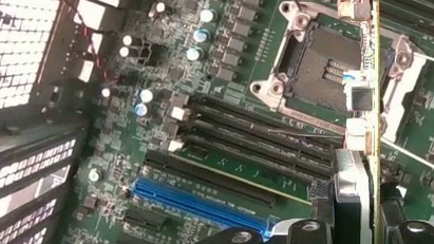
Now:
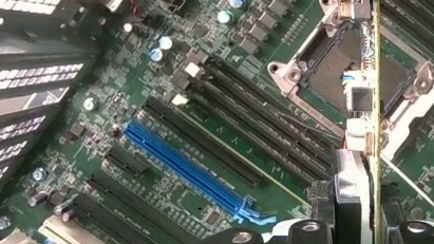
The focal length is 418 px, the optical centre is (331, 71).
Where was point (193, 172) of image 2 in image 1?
[211, 210]
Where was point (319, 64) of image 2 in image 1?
[298, 71]
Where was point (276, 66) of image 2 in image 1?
[257, 85]
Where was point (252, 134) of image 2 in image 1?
[256, 157]
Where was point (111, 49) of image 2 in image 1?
[98, 117]
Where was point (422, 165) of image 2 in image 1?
[428, 136]
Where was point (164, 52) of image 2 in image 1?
[147, 104]
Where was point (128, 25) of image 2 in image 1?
[105, 90]
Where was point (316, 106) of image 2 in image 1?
[308, 111]
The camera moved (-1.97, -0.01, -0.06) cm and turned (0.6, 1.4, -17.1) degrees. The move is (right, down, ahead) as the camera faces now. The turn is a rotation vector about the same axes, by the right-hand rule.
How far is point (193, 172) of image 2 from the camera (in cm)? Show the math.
Match in image 1: (211, 210)
Lens distortion: small
Without the rotation = (211, 210) rotated by (-0.6, -1.4, 17.1) degrees = (163, 173)
Parallax in x = 163 - 193 = -30 px
Pixels from centre = 163 - 331 = -168 px
Depth = (focal length · move right - pixels from centre · move ahead) / parallax = (418 · (-1.97) - (-168) · (-0.06)) / (-30) = (-823.46 - 10.08) / (-30) = -833.54 / (-30) = 27.8 cm
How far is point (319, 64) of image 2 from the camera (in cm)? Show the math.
Match in image 1: (298, 71)
Lens distortion: small
Without the rotation = (298, 71) rotated by (-0.6, -1.4, 17.1) degrees = (289, 64)
Parallax in x = 289 - 319 = -30 px
Pixels from centre = 289 - 331 = -42 px
Depth = (focal length · move right - pixels from centre · move ahead) / parallax = (418 · (-1.97) - (-42) · (-0.06)) / (-30) = (-823.46 - 2.52) / (-30) = -825.98 / (-30) = 27.5 cm
